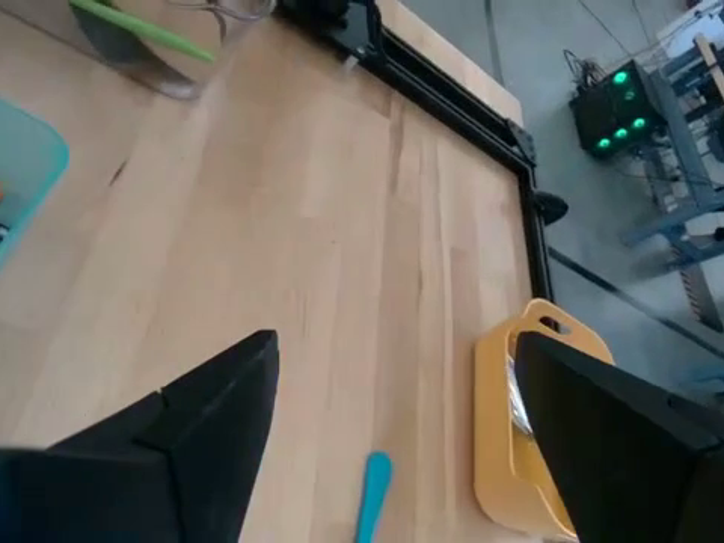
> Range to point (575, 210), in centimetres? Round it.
290 centimetres
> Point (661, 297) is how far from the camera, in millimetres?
3218 millimetres
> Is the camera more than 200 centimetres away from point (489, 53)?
Yes
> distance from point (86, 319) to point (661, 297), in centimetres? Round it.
363 centimetres
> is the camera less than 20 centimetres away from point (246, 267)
No
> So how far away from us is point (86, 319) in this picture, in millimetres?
293 millimetres
